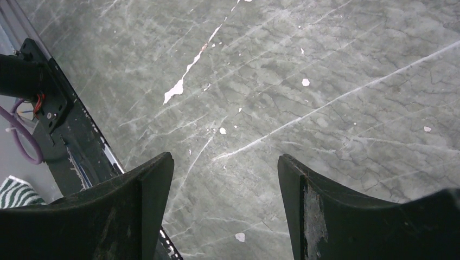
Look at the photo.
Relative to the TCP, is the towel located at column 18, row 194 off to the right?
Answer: No.
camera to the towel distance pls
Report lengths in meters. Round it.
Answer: About 0.37 metres.
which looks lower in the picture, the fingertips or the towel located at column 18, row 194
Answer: The towel located at column 18, row 194.
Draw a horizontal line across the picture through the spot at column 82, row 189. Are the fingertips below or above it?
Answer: Above.
